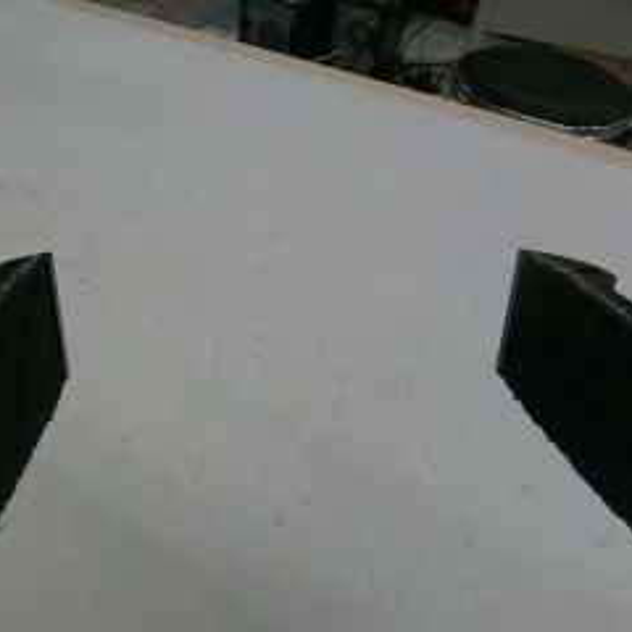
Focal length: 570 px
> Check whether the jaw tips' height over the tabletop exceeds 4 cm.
Yes.
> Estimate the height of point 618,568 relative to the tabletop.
Roughly 0.0 cm.
